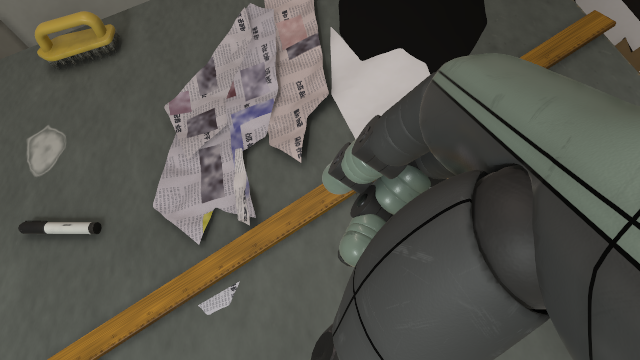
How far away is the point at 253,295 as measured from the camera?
564 millimetres

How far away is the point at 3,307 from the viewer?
0.66m

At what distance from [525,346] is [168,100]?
24.84 inches

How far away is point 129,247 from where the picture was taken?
652 mm

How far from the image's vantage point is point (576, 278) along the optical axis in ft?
0.23

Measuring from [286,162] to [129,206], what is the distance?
240mm

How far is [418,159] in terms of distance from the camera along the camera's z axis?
205mm

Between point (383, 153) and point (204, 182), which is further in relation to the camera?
point (204, 182)

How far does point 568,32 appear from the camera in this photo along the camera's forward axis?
638 mm

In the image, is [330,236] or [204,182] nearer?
[330,236]

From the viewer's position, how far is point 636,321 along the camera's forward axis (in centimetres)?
6.2

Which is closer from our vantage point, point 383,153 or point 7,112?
point 383,153

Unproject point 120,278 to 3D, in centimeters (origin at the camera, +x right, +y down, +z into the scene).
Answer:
(-26.2, 12.9, 62.8)

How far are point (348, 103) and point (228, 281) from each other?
294 millimetres

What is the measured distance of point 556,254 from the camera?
0.246 feet

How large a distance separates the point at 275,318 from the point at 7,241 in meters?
0.46

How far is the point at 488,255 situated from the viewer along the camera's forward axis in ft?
0.29

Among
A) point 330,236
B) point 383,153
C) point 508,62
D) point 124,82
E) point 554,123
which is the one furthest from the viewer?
point 124,82

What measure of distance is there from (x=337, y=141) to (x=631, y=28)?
1.46 metres

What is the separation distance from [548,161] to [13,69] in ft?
3.71

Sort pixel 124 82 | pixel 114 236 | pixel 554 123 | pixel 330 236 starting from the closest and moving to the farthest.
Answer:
pixel 554 123, pixel 330 236, pixel 114 236, pixel 124 82

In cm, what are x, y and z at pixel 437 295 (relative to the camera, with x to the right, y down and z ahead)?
(2.3, 2.2, 9.2)

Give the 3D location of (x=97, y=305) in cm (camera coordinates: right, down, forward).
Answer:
(-28.6, 16.2, 61.5)
